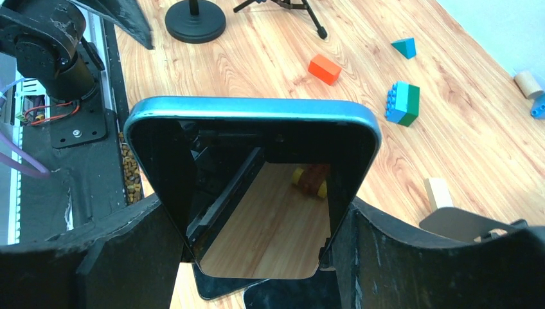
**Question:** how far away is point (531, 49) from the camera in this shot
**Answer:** Around 51.3 centimeters

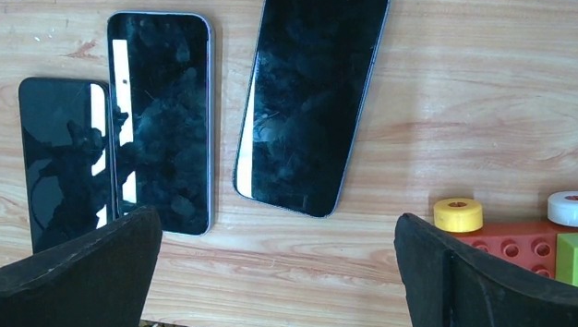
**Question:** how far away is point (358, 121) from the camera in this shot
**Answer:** Around 23.9 centimeters

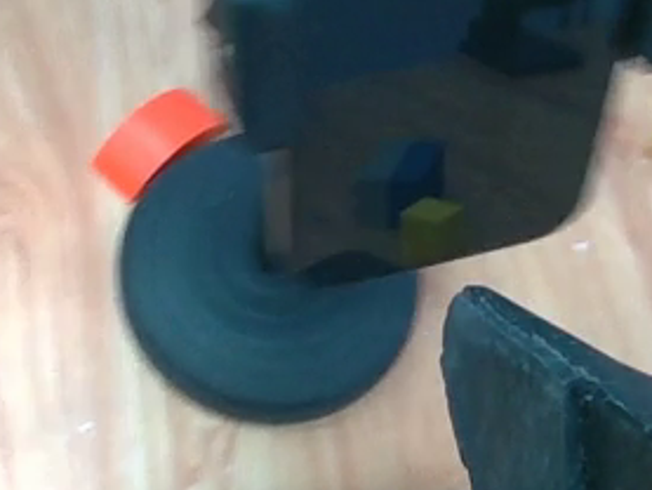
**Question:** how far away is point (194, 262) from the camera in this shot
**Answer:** Around 36.6 centimeters

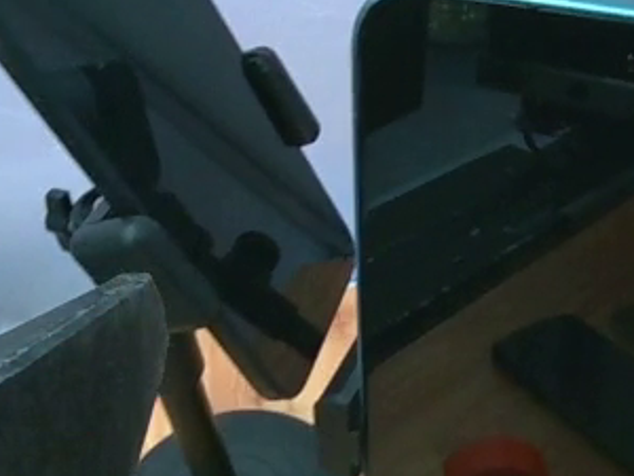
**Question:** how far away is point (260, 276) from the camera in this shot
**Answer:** Around 27.3 centimeters

